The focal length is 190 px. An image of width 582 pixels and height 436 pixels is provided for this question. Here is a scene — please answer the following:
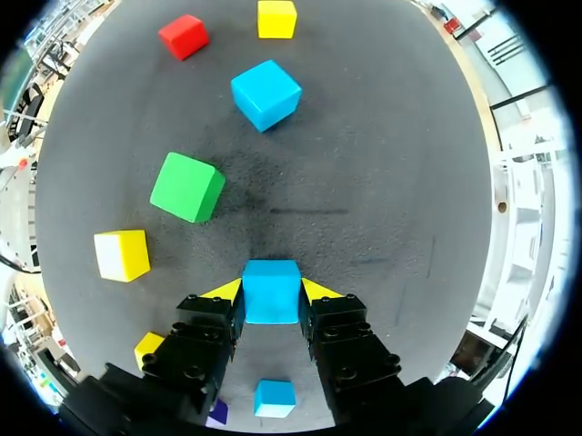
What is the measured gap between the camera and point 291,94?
9.2 centimetres

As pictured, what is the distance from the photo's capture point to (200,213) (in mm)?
94

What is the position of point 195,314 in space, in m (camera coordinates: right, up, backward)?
(-0.032, -0.041, -0.063)

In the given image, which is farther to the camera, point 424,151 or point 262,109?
point 424,151

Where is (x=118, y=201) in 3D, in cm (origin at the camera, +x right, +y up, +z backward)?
(-12.4, 0.8, -11.1)

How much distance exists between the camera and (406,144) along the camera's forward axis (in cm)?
12.9

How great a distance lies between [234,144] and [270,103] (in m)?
0.04

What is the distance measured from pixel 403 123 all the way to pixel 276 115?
0.372 feet

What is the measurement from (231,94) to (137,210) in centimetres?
10.9

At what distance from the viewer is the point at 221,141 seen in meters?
0.12

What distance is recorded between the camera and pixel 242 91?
0.296 feet

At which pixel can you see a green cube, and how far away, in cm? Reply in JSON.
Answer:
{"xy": [188, 188], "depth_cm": 8.8}

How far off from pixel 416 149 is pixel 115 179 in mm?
253

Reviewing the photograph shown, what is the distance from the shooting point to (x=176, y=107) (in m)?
0.11

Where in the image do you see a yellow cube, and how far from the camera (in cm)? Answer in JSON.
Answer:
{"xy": [123, 255], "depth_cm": 8.6}

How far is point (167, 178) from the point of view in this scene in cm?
8.7

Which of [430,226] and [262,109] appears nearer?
[262,109]

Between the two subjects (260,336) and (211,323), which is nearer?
(211,323)

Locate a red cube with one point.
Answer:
(183,37)

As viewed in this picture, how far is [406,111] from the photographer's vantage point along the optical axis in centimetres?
12.9

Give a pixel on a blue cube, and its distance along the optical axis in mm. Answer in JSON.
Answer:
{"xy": [271, 292], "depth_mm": 91}
